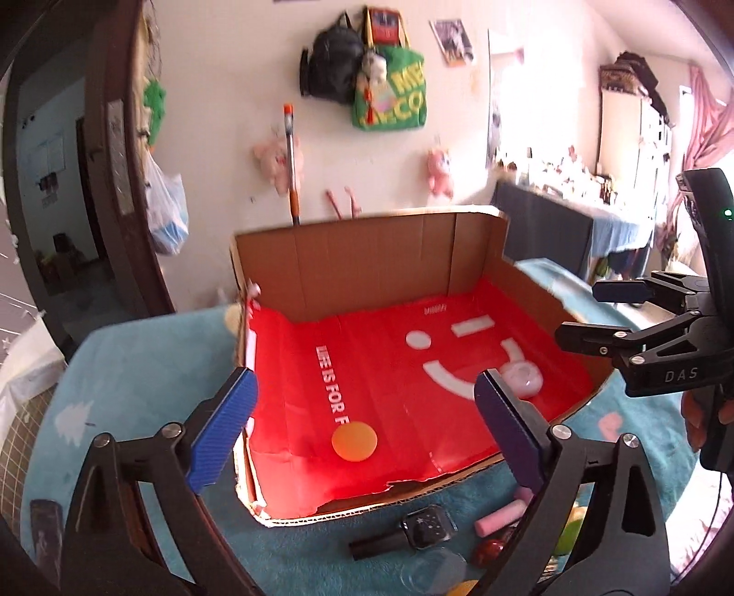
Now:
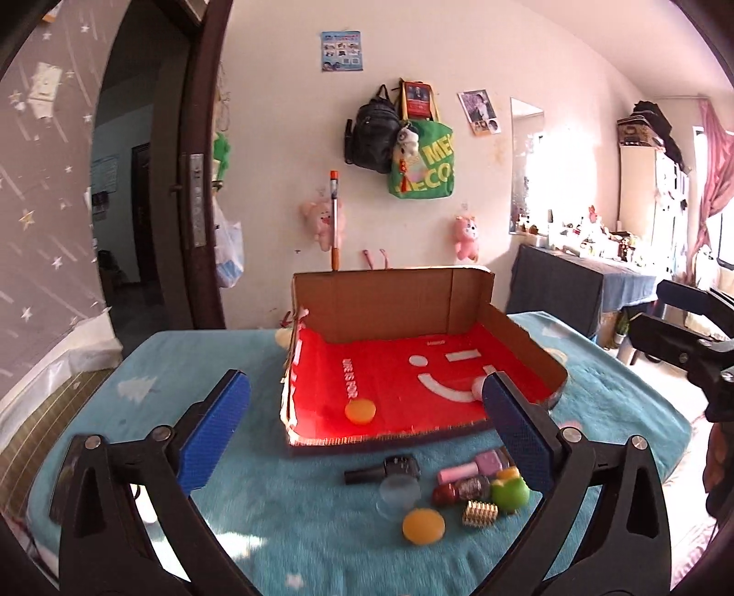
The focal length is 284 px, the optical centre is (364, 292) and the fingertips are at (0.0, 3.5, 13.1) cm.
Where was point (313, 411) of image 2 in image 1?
[287, 452]
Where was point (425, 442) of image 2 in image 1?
[454, 480]
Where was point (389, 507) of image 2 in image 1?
[422, 581]
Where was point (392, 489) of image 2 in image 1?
[425, 565]
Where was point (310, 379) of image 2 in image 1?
[275, 390]
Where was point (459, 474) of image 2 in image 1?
[504, 521]
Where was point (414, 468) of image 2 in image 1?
[445, 525]
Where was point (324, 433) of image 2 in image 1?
[308, 493]
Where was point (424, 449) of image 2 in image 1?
[451, 487]
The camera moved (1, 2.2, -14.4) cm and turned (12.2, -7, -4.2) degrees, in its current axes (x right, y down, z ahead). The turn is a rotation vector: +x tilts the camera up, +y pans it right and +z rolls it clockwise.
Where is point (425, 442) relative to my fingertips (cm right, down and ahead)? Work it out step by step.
Same point in image 1: (454, 480)
Lens distortion: too large to triangulate
Estimated depth ≈ 28.2 cm
Right of the camera ≈ 7.0 cm
Down from the camera ≈ 16.8 cm
From the fingertips = (right, down, depth) - fingertips = (7.0, 16.8, 28.2) - (0.0, 3.5, 13.1) = (7.0, 13.3, 15.1) cm
Between the fingers? no
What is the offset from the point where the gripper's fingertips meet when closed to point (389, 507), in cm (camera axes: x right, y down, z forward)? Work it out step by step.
Same point in image 1: (422, 581)
Lens distortion: too large to triangulate
Estimated depth ≈ 20.6 cm
Right of the camera ≈ 2.4 cm
Down from the camera ≈ 19.9 cm
From the fingertips = (right, down, depth) - fingertips = (2.4, 19.9, 20.6) - (0.0, 3.5, 13.1) = (2.4, 16.4, 7.5) cm
Between the fingers? no
